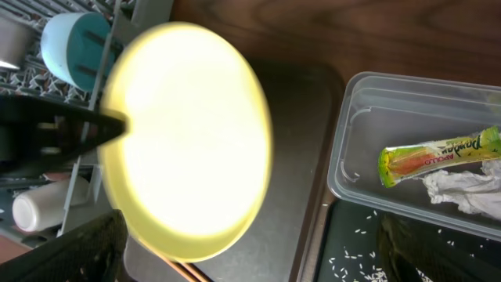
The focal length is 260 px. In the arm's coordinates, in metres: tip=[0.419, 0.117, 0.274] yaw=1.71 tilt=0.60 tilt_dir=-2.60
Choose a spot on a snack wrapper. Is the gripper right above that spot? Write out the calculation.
Snack wrapper: pixel (405, 161)
Going straight down, the gripper lands at: (300, 187)
Gap right in the image ≈ 0.128 m
Gap up in the image ≈ 0.035 m
Image right, in the arm's axes = (cos(yaw), sin(yaw)) = (cos(1.71), sin(1.71)) = (-0.139, 0.990)
Image up, in the arm's axes = (-sin(yaw), cos(yaw)) = (-0.990, -0.139)
Move = gap right × image right + gap up × image up = 0.128 × (-0.139, 0.990) + 0.035 × (-0.990, -0.139) = (-0.052, 0.122) m
Target = tip + move = (0.419, 0.117) + (-0.052, 0.122) = (0.367, 0.239) m
Distance to move = √((-0.052)² + 0.122²) = 0.133 m
Lined up (within 0.02 m)? 0.133 ≥ 0.02, so no
